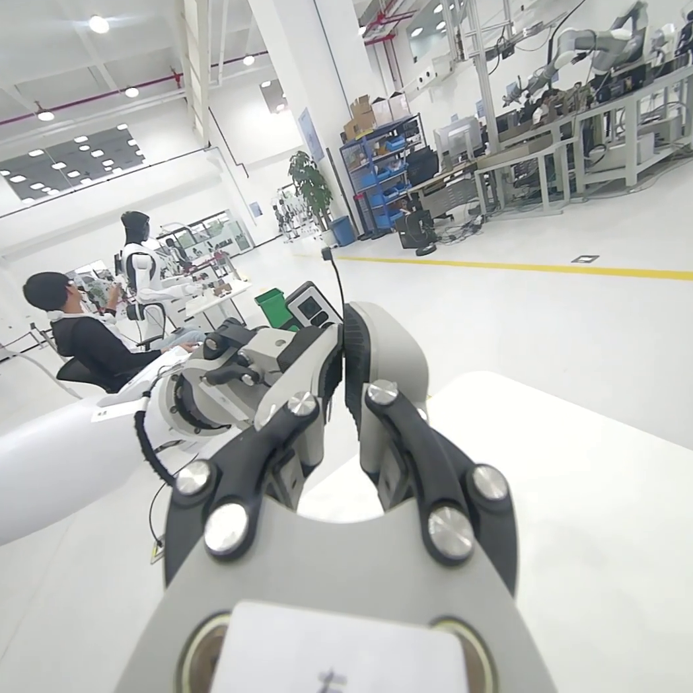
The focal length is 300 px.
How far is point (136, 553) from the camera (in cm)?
146.6
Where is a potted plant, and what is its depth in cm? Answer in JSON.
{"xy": [308, 180], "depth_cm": 527.5}
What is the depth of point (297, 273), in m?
4.72
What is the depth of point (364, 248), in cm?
491.2
